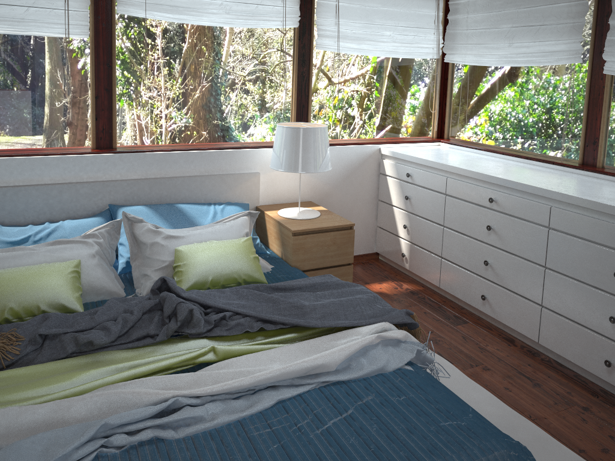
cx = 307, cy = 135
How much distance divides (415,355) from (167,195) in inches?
72.7

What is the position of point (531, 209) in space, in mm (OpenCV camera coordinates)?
(1191, 396, 2790)

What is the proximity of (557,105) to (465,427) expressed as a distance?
2.38m

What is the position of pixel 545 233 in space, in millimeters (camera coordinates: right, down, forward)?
(1232, 509, 2711)

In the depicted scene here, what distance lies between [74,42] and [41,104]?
1.37 ft

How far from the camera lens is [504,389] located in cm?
244

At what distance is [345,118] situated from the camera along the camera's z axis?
4030 mm

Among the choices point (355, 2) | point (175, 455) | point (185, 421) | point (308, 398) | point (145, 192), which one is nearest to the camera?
point (175, 455)

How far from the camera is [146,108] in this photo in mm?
3360

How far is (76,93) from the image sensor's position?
3164 millimetres

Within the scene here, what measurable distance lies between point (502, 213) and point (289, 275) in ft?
4.14

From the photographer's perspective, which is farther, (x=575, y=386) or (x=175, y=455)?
(x=575, y=386)

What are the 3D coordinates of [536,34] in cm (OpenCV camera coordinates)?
(151, -67, 347)

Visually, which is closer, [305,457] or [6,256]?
[305,457]

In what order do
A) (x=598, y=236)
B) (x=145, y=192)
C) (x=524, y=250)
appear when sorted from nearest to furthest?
(x=598, y=236)
(x=524, y=250)
(x=145, y=192)

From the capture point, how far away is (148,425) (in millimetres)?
1588

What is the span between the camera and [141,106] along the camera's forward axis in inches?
132

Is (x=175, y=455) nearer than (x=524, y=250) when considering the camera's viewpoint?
Yes

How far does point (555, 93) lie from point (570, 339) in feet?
5.22

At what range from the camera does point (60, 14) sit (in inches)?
119

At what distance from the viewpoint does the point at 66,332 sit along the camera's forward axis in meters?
2.02

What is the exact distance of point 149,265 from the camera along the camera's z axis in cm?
271

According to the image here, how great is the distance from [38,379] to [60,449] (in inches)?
14.5
